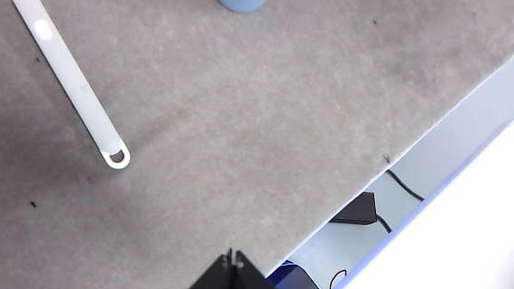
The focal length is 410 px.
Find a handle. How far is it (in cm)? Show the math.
Location: (51, 44)
Edge pixels: (59, 81), (80, 69)
Span in pixels = √((80 - 59)² + (81 - 69)²) = 24 px
Physical span ≈ 1.9 cm
Depth = focal length · physical span / span in pixels = 410 · 1.9 / 24 = 32.5 cm
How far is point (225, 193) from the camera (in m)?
0.345
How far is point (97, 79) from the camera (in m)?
0.341
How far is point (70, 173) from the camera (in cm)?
31.2
